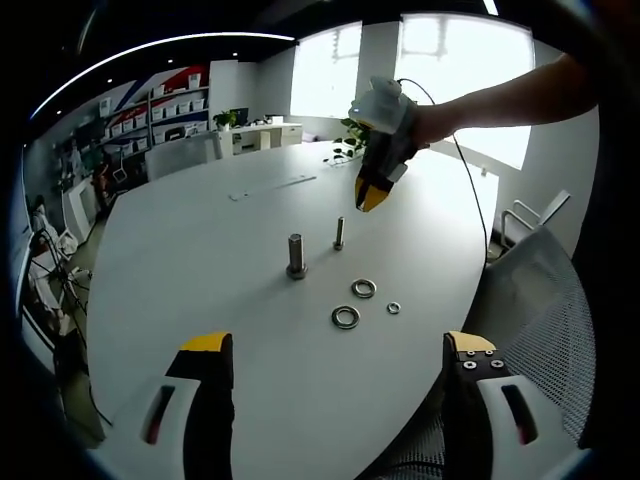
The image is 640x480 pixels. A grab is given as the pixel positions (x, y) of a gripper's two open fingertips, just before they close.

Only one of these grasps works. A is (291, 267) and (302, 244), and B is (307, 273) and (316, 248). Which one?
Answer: A

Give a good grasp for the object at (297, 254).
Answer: [[281, 256], [309, 251]]

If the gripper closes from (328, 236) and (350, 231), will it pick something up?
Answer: Yes

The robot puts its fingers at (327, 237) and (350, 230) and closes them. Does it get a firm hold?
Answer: Yes

